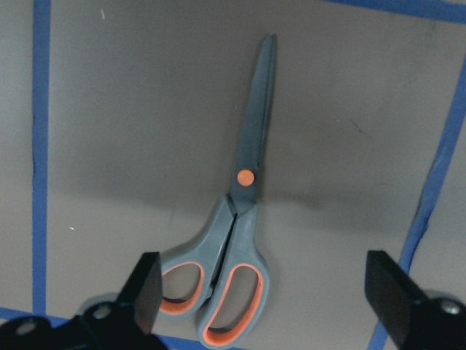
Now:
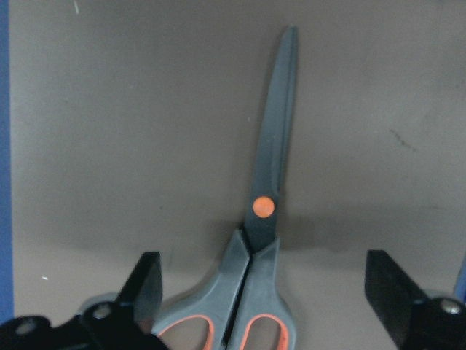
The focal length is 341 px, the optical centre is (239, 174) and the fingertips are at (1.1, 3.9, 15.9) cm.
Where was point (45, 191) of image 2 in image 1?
[74, 158]
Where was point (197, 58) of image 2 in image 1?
[196, 57]
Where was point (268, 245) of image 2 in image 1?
[248, 209]
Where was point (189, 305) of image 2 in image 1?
[185, 253]
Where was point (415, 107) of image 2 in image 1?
[370, 102]
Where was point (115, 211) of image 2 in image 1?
[129, 176]
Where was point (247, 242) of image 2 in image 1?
[231, 206]
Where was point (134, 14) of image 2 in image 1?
[147, 21]
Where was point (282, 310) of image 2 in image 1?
[258, 261]
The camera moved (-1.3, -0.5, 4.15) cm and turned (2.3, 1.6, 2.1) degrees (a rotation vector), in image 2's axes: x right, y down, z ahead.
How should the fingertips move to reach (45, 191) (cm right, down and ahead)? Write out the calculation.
Same point in image 1: (74, 158)
Lens distortion: small
With the camera's turn undone = (74, 158) rotated by (-2.3, -1.6, -2.1) degrees = (62, 178)
Disparity in x = 62 - 45 = 17 px
Pixels from centre = 62 - 239 = -177 px
Depth = (focal length * move right - pixels from centre * move ahead) / disparity = (341 * (-1.3) - (-177) * 4.15) / 17 = (-443.3 - (-734.55)) / 17 = 291.25 / 17 = 17.1 cm
Right of the camera = (x - centre x) * depth / focal length = (45 - 239) * 17.1 / 341 = -9.7 cm
Down from the camera = (y - centre y) * depth / focal length = (191 - 174) * 17.1 / 341 = 0.9 cm
Offset = (right, down, depth) - fingertips = (-9.7, 0.9, 17.1) - (1.1, 3.9, 15.9) = (-10.8, -3.0, 1.2) cm
Between the fingers? no
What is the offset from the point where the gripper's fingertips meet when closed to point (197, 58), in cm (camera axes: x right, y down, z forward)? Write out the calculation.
Same point in image 1: (196, 57)
Lens distortion: small, but the shift is too small to rely on once the turn is undone
Estimated depth ≈ 15.2 cm
Right of the camera = (x - centre x) * depth / focal length = (197 - 239) * 15.2 / 341 = -1.9 cm
Down from the camera = (y - centre y) * depth / focal length = (58 - 174) * 15.2 / 341 = -5.2 cm
Offset = (right, down, depth) - fingertips = (-1.9, -5.2, 15.2) - (1.1, 3.9, 15.9) = (-3.0, -9.1, -0.7) cm
Between the fingers? no
